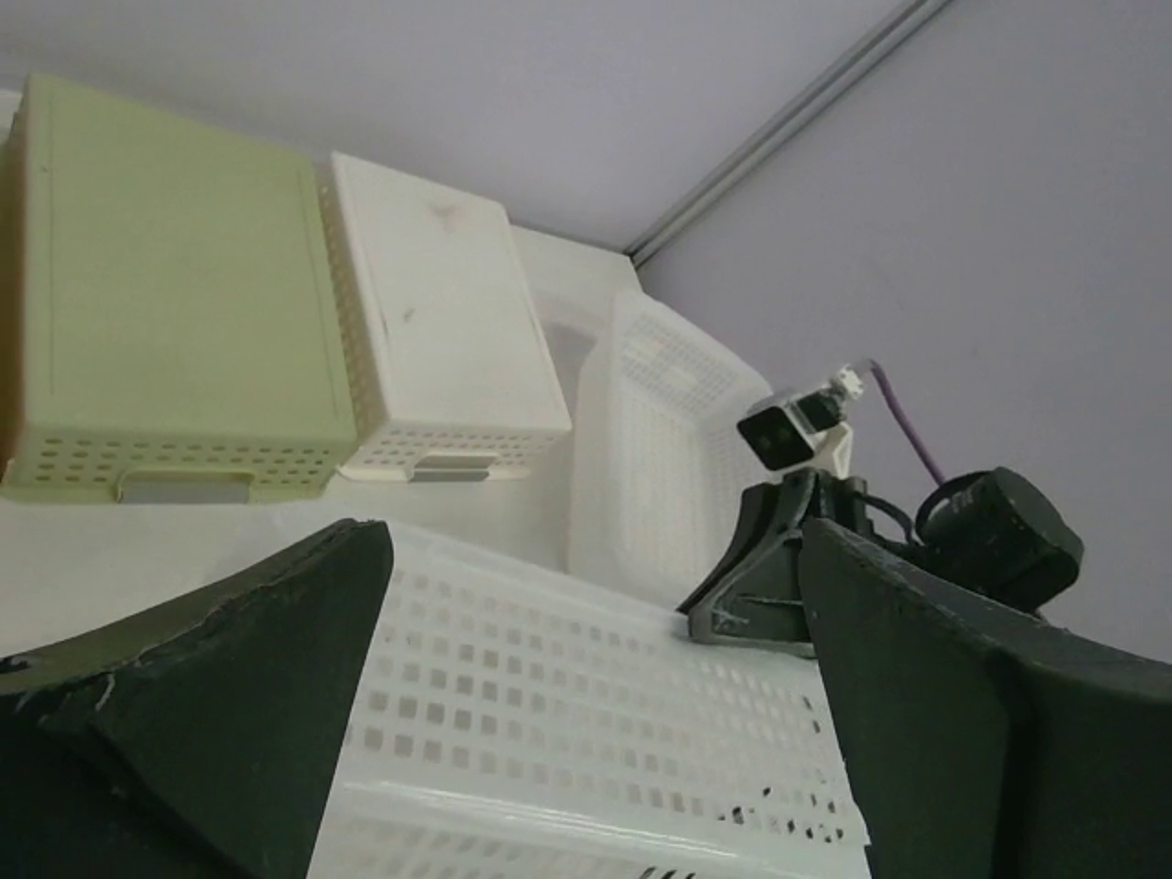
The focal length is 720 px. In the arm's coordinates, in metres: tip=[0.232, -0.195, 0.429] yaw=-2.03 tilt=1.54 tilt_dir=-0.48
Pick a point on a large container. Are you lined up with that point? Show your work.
Large container: pixel (173, 370)
Going straight down, the gripper lands at: (157, 787)
Offset right in the image ≈ -0.075 m, after correcting for the viewing angle (in raw pixels, the point is right of the landing spot)
Offset up in the image ≈ 0.228 m
Image right, in the arm's axes = (cos(yaw), sin(yaw)) = (cos(-2.03), sin(-2.03)) = (-0.443, -0.896)
Image up, in the arm's axes = (-sin(yaw), cos(yaw)) = (0.896, -0.443)
Move = offset right × image right + offset up × image up = -0.075 × (-0.443, -0.896) + 0.228 × (0.896, -0.443) = (0.238, -0.034) m
Goal = tip + move = (0.232, -0.195) + (0.238, -0.034) = (0.470, -0.229) m
Distance to move = √(0.238² + (-0.034)²) = 0.240 m
Lined up (within 0.02 m)? 0.240 ≥ 0.02, so no
